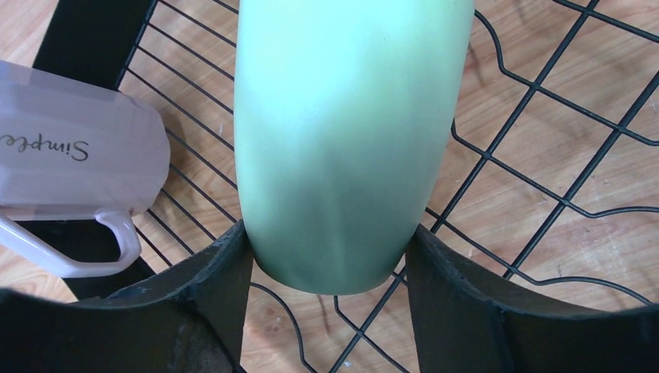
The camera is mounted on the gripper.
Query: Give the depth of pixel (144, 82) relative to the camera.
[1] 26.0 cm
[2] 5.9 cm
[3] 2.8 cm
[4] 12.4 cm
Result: 1
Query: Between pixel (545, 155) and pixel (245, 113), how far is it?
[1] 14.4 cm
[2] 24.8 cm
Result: 1
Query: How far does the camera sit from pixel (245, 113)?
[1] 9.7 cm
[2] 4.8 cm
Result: 1
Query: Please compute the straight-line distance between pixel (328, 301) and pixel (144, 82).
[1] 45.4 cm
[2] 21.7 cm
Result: 2
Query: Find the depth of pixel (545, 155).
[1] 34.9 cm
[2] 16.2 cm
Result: 2
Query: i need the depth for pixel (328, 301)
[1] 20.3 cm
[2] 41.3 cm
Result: 1
